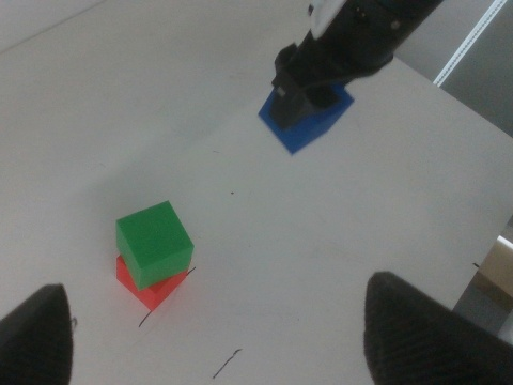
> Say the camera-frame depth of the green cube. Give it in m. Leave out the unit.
0.407
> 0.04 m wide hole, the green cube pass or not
No
